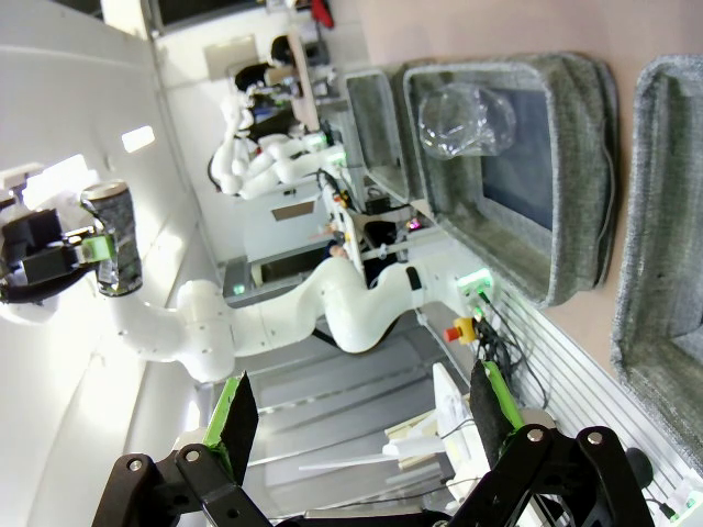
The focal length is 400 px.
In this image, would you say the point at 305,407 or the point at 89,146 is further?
the point at 305,407

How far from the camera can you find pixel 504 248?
46.7 centimetres

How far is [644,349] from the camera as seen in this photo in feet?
0.81

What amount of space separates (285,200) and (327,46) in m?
2.70

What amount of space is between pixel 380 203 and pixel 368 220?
0.26m

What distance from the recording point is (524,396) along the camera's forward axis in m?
0.89

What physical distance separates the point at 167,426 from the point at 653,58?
3524mm

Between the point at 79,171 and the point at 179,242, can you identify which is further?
the point at 179,242

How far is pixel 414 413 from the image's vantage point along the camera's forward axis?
12.519 ft

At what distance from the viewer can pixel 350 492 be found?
313.3 cm

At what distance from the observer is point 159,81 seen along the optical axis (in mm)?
5094

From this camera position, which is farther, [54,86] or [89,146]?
[89,146]

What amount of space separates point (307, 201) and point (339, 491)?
250.5cm

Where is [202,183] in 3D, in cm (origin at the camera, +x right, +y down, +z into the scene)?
(-229.3, -140.7, 592.8)

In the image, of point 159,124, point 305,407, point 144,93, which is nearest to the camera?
point 305,407

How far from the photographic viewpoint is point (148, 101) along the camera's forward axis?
4.53 metres

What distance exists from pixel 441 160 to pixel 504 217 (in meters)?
0.12

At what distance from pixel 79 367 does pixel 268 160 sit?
1744 millimetres

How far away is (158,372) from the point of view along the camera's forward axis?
3137mm

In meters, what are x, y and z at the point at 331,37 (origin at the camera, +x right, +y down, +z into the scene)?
(-0.220, -2.922, 4.395)

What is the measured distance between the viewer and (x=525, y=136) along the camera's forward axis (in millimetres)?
399

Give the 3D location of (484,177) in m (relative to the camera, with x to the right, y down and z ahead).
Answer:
(0.186, -0.132, 0.519)

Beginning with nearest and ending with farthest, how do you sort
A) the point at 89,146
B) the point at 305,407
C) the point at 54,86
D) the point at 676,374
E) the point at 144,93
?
the point at 676,374
the point at 54,86
the point at 89,146
the point at 305,407
the point at 144,93
